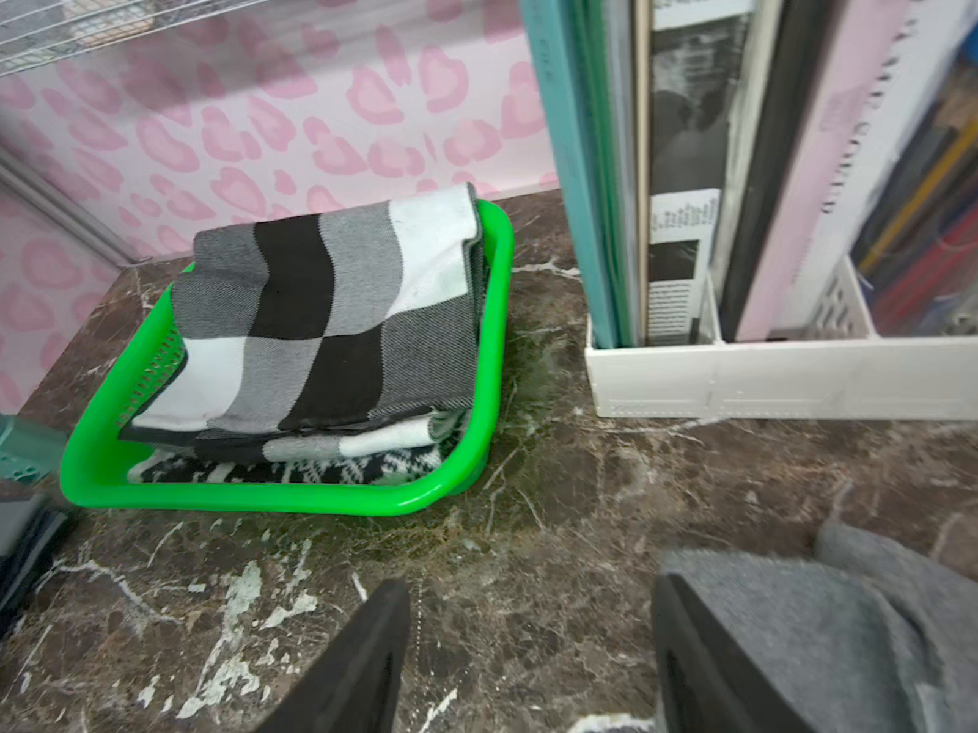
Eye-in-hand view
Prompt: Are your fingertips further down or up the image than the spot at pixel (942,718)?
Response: up

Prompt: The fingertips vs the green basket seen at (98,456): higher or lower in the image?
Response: lower

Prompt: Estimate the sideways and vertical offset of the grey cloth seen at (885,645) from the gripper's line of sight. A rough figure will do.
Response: right 7 inches, down 5 inches

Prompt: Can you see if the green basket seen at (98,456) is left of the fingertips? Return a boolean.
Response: true

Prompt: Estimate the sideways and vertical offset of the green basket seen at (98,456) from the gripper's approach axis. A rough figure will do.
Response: left 14 inches, down 5 inches

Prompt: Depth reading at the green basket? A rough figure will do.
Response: 13 inches

